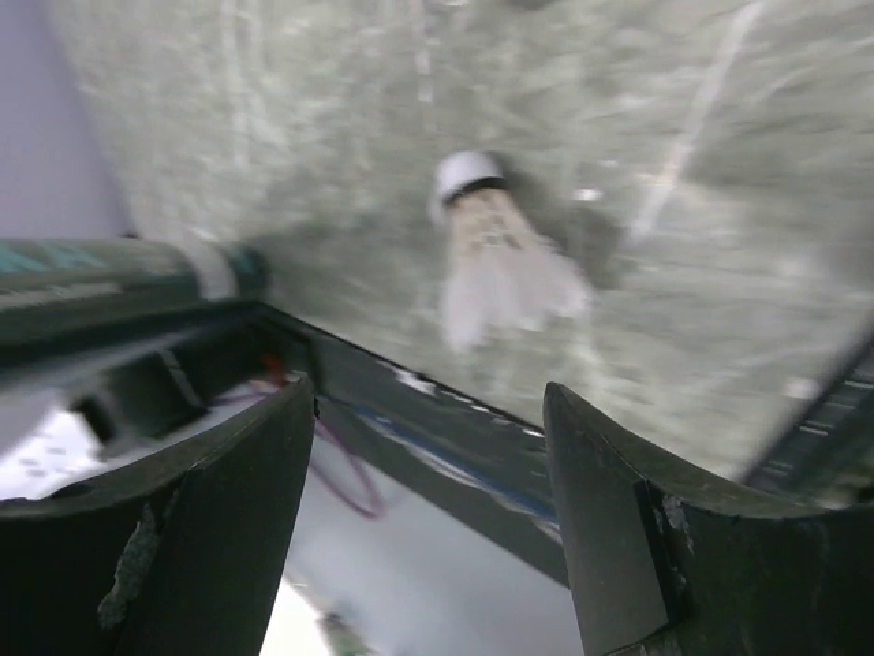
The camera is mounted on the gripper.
1. How far does the camera sit from the white shuttlecock, in inches? A rough figure will do.
8 in
2. For the dark cylindrical tube, what's the left/right correction for the gripper, in inches? A rough figure will do.
Left by 7 in
3. Is the white shuttlecock leftward or rightward of the gripper?
Right
4. Compute the distance along the gripper's forward axis from the finger tips to the dark cylindrical tube. Answer in inches. A rough figure will do.
3 in
